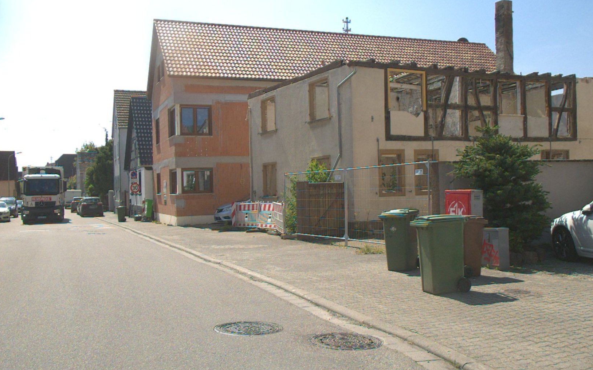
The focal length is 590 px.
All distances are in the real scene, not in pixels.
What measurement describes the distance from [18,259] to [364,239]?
9.36 m

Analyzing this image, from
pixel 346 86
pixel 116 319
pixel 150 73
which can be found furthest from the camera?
pixel 150 73

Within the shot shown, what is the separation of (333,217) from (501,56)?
43.2 ft

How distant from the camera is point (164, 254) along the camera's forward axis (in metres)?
15.7

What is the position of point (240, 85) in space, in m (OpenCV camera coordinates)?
(-2.85, -4.84, 29.85)

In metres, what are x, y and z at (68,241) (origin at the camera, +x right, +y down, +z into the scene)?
(-8.07, 1.91, 20.68)

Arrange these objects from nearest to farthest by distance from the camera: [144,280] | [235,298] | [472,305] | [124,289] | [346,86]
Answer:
[472,305], [235,298], [124,289], [144,280], [346,86]

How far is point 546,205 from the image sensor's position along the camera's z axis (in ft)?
37.6

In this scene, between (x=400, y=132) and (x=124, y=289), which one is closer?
(x=124, y=289)

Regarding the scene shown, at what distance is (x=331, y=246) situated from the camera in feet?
51.5

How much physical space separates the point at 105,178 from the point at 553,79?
49.2 meters

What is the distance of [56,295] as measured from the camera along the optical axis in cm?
870

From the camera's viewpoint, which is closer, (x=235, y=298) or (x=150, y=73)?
(x=235, y=298)

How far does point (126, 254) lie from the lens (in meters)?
15.3

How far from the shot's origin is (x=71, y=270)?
1160 cm

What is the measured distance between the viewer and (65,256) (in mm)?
14654

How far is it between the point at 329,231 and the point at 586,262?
28.9 feet

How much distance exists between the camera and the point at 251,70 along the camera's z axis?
30.3 metres

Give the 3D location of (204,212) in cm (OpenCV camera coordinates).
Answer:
(-454, 128, 2902)

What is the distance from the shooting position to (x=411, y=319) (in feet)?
22.4

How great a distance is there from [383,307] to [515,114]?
20.0 metres

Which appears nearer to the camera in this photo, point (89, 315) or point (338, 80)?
point (89, 315)

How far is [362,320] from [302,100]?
15074 millimetres
